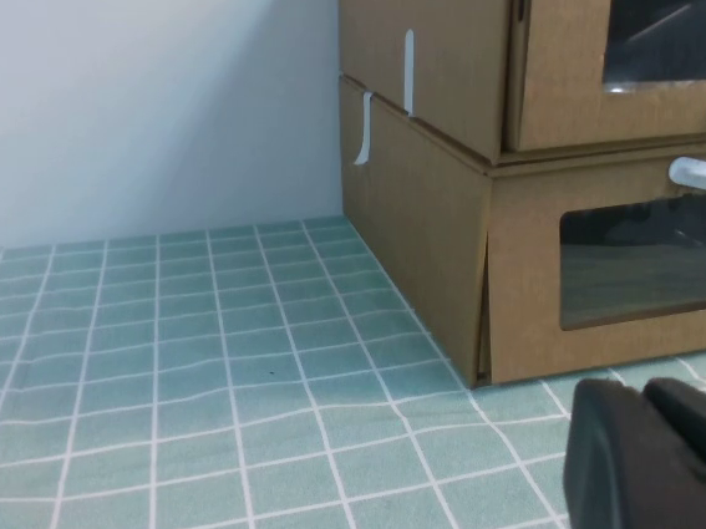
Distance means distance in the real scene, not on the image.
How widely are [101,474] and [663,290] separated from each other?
346 millimetres

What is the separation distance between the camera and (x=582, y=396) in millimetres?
112

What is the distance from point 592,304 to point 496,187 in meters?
0.11

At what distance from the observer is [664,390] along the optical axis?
11.0cm

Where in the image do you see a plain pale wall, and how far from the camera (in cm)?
[136, 92], 65.6 cm

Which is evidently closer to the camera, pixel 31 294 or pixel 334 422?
pixel 334 422

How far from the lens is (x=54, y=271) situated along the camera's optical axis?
2.097 ft

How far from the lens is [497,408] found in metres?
0.44

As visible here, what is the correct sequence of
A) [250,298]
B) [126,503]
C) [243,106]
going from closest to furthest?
[126,503] → [250,298] → [243,106]

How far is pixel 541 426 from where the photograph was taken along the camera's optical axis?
1.390 ft

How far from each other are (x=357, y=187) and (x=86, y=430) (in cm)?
33.2

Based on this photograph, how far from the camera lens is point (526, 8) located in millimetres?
366

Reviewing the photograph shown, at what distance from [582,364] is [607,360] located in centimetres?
1.7

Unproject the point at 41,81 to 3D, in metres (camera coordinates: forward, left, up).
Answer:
(0.634, 0.261, 0.153)

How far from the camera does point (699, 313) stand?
473 millimetres

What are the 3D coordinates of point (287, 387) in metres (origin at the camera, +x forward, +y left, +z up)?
(0.467, 0.041, -0.077)

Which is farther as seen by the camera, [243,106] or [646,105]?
[243,106]

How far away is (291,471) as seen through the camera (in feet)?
1.30
